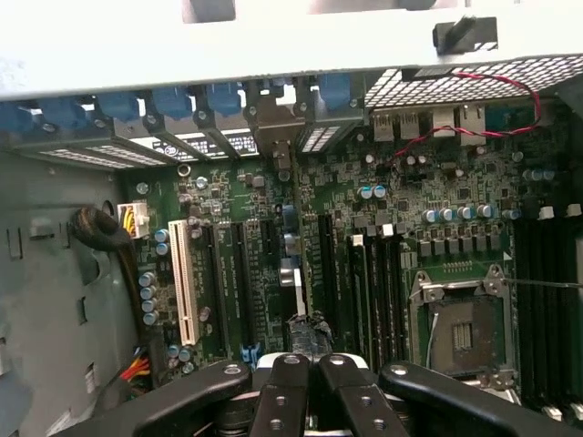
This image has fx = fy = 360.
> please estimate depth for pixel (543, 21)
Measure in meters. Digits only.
0.106
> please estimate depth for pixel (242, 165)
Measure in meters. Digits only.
0.254
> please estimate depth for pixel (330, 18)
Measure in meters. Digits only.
0.103
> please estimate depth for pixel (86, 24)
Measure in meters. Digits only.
0.261
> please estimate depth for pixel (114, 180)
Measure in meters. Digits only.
0.246
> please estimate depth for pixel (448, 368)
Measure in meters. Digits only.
0.264
